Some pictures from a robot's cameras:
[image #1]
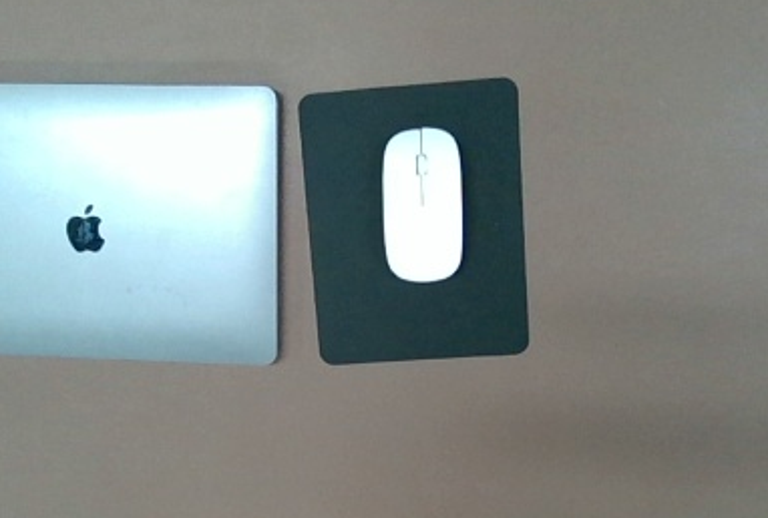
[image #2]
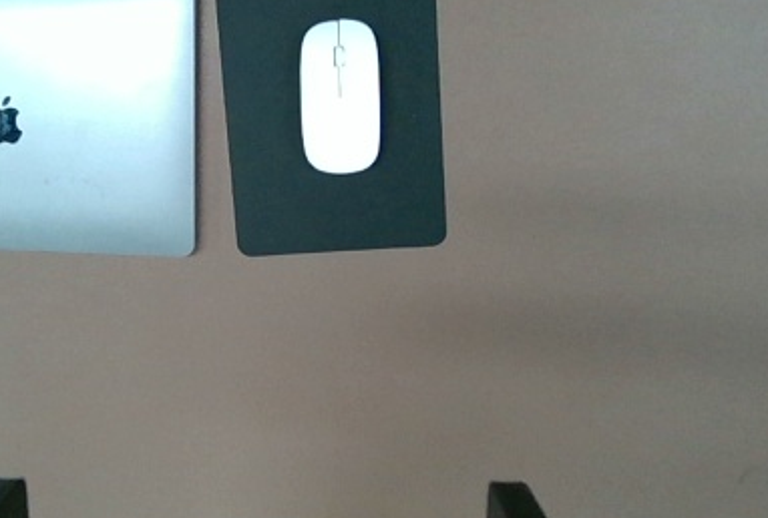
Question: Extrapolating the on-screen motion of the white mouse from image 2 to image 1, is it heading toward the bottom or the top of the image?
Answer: the bottom

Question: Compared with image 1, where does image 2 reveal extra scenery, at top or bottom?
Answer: bottom

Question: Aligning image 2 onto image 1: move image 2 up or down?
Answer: down

